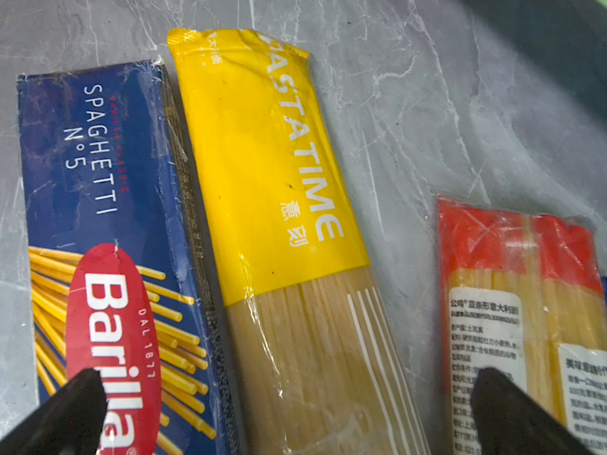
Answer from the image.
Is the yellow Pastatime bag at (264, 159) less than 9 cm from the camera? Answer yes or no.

No.

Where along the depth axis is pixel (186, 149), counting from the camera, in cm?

20.0

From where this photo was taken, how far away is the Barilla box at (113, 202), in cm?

16.2

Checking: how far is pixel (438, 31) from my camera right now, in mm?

270

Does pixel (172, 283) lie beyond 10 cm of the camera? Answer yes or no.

Yes.

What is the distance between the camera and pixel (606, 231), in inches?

9.9

